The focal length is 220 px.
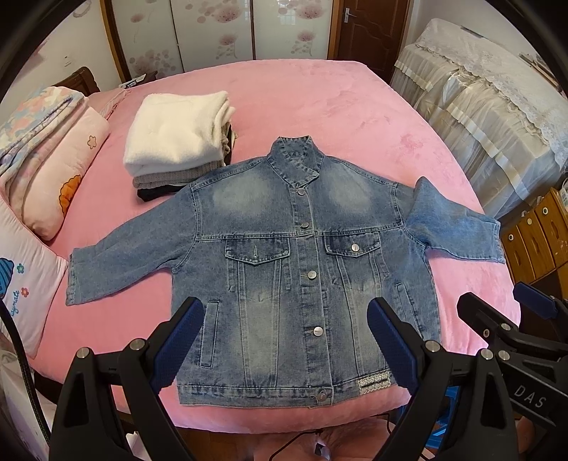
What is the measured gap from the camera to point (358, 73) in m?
0.937

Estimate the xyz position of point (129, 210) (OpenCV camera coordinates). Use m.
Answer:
(-0.416, -0.081, 0.482)

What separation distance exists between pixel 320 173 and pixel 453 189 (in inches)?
17.15

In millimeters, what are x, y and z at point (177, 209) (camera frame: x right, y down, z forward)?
(-247, -73, 465)

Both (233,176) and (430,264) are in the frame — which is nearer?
(430,264)

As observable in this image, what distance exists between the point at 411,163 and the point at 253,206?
49.4 cm

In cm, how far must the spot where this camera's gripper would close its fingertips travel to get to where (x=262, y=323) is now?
25.1

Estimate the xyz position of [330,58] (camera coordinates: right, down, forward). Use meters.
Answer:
(0.438, -1.707, 1.486)

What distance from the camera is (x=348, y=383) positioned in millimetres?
301

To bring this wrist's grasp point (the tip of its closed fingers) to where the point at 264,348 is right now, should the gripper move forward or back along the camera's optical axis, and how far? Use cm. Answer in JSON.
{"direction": "forward", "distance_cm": 20.5}

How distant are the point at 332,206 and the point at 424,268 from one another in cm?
25.1

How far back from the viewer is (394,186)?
1.654 feet

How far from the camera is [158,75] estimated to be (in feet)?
4.572

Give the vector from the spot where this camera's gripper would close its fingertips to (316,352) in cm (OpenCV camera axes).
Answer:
(5.5, 15.2, 19.9)

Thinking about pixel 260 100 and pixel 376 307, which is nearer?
pixel 376 307

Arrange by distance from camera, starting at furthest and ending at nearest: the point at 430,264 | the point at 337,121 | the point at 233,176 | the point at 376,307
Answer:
the point at 337,121 > the point at 233,176 > the point at 430,264 > the point at 376,307

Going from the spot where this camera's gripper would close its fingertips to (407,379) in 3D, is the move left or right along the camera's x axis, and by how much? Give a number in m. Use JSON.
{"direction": "right", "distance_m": 0.049}

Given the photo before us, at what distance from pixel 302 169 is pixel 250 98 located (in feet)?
1.621

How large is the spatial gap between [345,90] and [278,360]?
104.6 centimetres

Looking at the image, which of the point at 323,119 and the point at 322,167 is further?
the point at 323,119

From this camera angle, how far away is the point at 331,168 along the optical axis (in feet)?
1.692

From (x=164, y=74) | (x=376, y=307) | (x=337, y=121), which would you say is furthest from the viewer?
(x=164, y=74)

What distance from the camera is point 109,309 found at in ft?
1.155

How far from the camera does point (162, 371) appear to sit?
66mm

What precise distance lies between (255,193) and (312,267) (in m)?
0.210

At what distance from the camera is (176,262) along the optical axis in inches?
15.78

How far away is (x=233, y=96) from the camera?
0.766 meters
